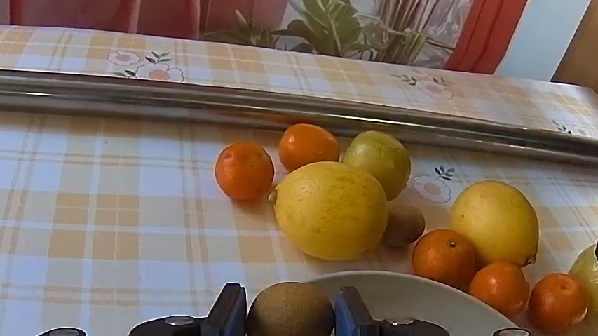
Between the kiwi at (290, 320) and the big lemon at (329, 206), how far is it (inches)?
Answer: Roughly 5.4 in
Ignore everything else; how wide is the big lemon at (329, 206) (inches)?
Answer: Roughly 2.4 in
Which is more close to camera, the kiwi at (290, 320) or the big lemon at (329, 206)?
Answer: The kiwi
